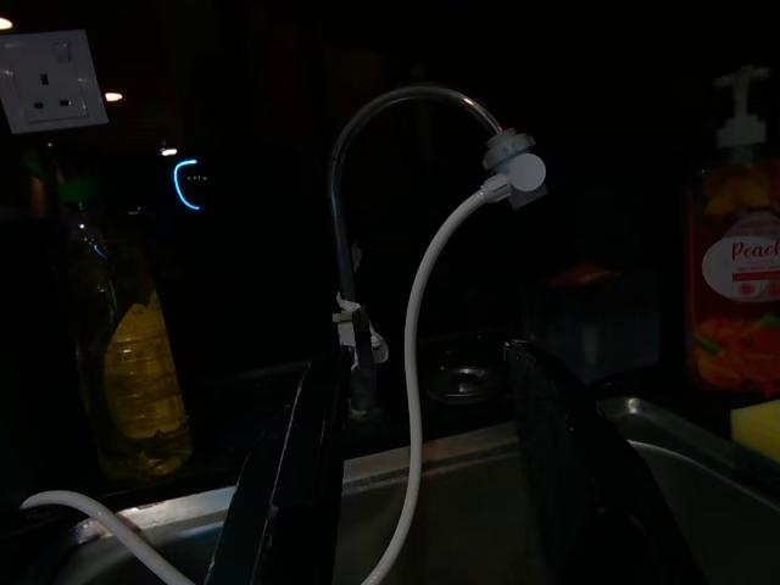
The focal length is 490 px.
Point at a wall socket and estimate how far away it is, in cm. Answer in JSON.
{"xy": [50, 90], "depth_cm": 43.1}
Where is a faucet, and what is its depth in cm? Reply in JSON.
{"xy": [363, 407], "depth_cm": 46.8}
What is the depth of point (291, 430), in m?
0.08
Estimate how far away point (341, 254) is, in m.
0.45
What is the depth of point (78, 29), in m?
0.43
